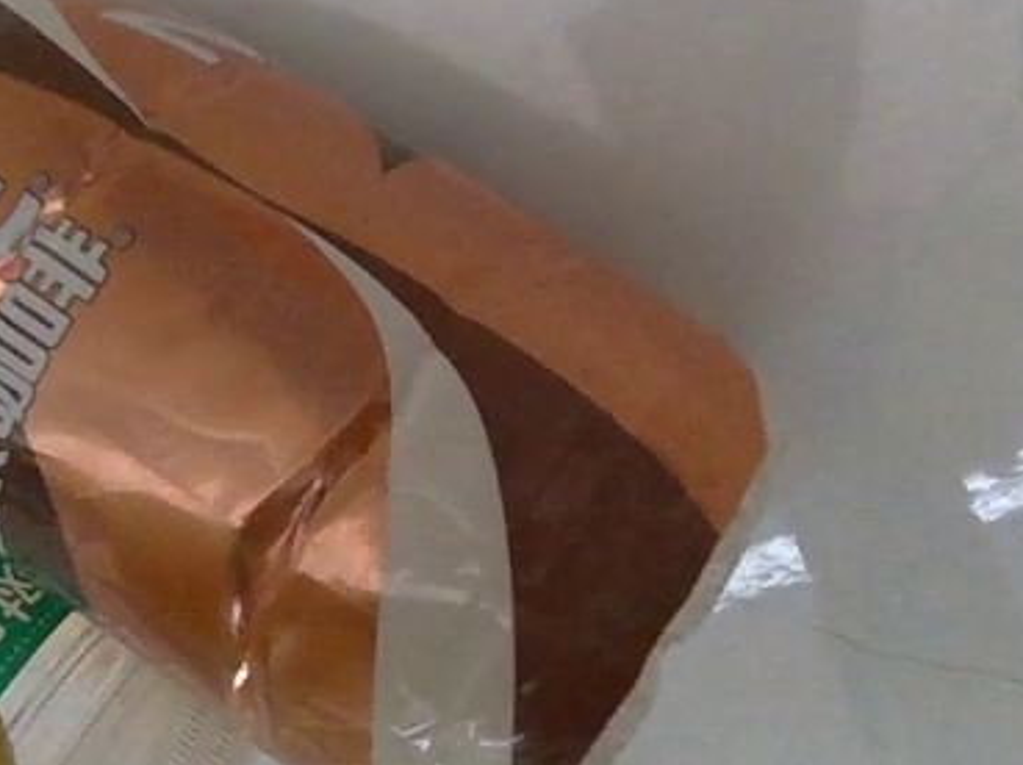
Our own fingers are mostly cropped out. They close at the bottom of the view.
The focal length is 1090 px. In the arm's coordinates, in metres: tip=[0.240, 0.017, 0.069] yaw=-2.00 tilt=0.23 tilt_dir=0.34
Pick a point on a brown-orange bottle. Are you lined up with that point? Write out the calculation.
Brown-orange bottle: at (278, 483)
Where the gripper would land: (534, 758)
Offset right in the picture ≈ -0.020 m
Offset up in the picture ≈ 0.026 m
Picture right, in the arm's axes = (cos(yaw), sin(yaw)) = (cos(-2.00), sin(-2.00)) = (-0.416, -0.909)
Picture up, in the arm's axes = (-sin(yaw), cos(yaw)) = (0.909, -0.416)
Move = offset right × picture right + offset up × picture up = -0.020 × (-0.416, -0.909) + 0.026 × (0.909, -0.416) = (0.032, 0.007) m
New position = tip + move = (0.240, 0.017) + (0.032, 0.007) = (0.272, 0.024) m
Length of the move = √(0.032² + 0.007²) = 0.033 m
Lined up (within 0.02 m)? 0.033 ≥ 0.02, so no
